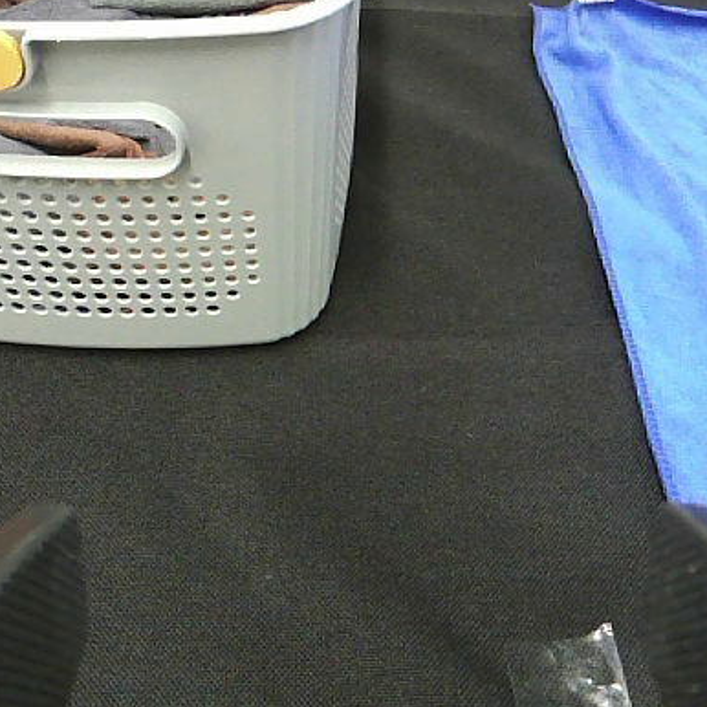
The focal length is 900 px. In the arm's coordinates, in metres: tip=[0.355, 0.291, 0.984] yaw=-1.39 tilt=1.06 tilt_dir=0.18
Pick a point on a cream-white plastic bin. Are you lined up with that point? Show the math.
Cream-white plastic bin: at (206, 244)
Spot straight below the gripper: below the picture
Error right in the picture ~ -0.066 m
Error up in the picture ~ 0.232 m
Picture right, in the arm's axes = (cos(yaw), sin(yaw)) = (cos(-1.39), sin(-1.39)) = (0.180, -0.984)
Picture up, in the arm's axes = (-sin(yaw), cos(yaw)) = (0.984, 0.180)
Move = error right * picture right + error up * picture up = -0.066 * (0.180, -0.984) + 0.232 * (0.984, 0.180) = (0.216, 0.107) m
New position = tip + move = (0.355, 0.291) + (0.216, 0.107) = (0.571, 0.398) m
Length of the move = sqrt(0.216**2 + 0.107**2) = 0.241 m
Lined up (within 0.02 m)? 0.241 >= 0.02, so no
